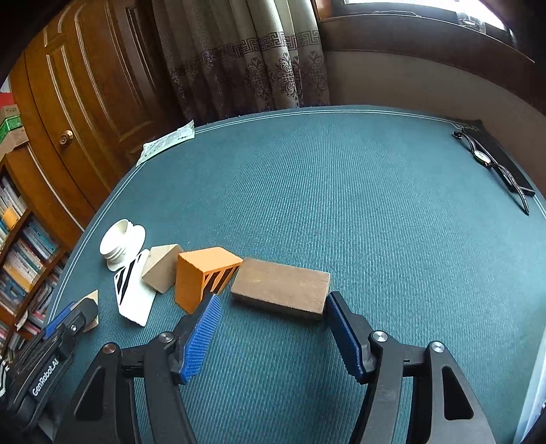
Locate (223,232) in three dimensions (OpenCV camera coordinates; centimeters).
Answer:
(-4.5, -0.7, 18.1)

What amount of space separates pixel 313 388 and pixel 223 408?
0.055 metres

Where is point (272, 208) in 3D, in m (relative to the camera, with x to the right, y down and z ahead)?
(-0.002, -0.028, 0.186)

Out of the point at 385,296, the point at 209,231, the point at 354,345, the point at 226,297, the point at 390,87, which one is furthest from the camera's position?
the point at 390,87

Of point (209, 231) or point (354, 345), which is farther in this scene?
point (209, 231)

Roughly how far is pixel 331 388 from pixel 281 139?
0.284 m

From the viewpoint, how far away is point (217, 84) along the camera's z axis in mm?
549

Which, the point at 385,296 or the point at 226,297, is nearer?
the point at 385,296

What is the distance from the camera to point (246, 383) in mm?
103

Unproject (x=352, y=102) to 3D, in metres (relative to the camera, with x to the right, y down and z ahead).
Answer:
(0.224, -0.397, 0.483)

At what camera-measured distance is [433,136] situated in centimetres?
22.0

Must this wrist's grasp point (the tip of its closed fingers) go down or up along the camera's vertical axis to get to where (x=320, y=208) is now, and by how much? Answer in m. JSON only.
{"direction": "up", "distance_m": 0.064}

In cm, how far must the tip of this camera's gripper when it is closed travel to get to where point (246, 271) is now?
2.6

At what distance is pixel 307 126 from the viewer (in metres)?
0.283

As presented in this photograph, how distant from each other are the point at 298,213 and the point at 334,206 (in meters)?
0.032

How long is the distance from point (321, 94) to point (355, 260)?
580 mm

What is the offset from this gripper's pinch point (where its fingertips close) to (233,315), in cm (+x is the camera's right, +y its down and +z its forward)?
(-2.9, 1.3, 0.3)

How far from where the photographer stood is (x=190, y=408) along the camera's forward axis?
94mm

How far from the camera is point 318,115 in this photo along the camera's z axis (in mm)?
304

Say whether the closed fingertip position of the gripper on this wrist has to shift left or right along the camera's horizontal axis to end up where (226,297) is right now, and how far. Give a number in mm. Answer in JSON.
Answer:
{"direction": "left", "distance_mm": 35}

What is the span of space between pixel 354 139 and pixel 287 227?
167mm

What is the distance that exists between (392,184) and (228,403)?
0.220 metres

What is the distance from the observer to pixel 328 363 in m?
0.102

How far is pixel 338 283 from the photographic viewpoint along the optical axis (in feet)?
0.430

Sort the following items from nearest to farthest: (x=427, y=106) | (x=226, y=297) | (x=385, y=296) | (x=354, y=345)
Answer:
(x=354, y=345) < (x=385, y=296) < (x=226, y=297) < (x=427, y=106)

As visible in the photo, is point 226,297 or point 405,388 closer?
point 405,388

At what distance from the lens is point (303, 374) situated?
0.100m
